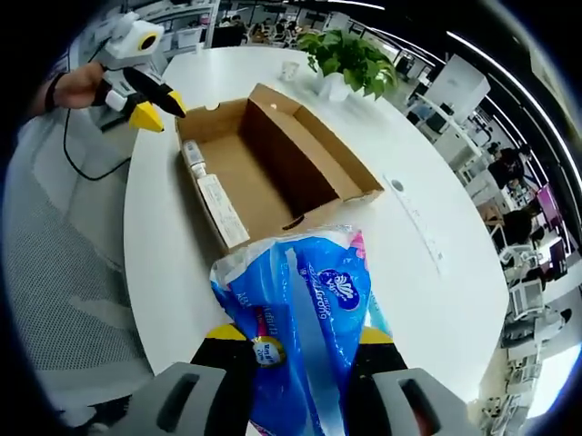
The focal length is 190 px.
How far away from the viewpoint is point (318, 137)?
398 mm

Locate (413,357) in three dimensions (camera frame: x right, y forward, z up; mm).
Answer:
(208, 252, -224)

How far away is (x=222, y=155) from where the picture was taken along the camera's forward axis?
329 mm

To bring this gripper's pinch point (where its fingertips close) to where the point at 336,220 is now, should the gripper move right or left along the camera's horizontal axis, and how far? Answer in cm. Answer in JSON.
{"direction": "right", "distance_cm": 5.5}

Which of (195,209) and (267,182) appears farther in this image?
(267,182)

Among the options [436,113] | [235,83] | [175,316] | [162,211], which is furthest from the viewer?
[436,113]

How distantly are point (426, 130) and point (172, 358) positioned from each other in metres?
4.380

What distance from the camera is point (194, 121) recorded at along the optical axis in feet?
0.908

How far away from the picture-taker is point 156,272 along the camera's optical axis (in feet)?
0.699

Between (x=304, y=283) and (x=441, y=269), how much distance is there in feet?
1.472

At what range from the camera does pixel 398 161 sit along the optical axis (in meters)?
0.510

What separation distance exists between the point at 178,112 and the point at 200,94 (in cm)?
39.3

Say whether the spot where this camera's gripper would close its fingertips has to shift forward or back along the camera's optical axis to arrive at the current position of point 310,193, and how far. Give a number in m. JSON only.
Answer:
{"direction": "forward", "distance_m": 0.153}

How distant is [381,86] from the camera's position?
44.9cm

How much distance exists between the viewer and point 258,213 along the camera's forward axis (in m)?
0.294

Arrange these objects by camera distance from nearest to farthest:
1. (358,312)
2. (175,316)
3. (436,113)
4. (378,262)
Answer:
1. (358,312)
2. (175,316)
3. (378,262)
4. (436,113)

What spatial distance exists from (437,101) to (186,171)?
5.604m

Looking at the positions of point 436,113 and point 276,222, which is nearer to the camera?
point 276,222

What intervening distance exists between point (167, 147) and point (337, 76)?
57.3 centimetres

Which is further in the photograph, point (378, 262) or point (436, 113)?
point (436, 113)

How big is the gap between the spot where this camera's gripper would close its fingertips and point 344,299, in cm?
6.1

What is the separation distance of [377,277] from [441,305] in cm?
19.8

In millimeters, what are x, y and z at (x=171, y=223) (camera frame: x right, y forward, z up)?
(-196, 250, 16)

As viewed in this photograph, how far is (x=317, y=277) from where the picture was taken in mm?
78

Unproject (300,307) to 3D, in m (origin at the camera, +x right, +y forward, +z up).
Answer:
(0.001, 0.071, -0.029)

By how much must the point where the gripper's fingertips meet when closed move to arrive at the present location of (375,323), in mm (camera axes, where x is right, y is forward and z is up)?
(93, 102, -67)

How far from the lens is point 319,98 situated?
0.574 m
